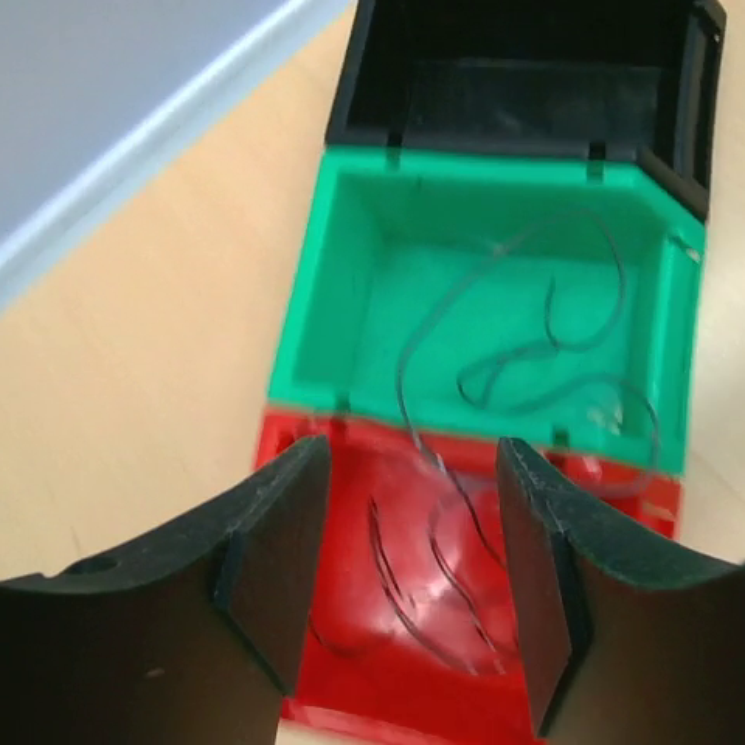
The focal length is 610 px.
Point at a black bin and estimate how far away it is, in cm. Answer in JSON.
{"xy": [522, 78], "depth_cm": 35.6}
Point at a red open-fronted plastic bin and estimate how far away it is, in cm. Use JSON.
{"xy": [374, 683], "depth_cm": 26.7}
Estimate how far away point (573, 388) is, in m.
0.31
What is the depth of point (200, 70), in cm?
39.8
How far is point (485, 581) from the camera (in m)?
0.30
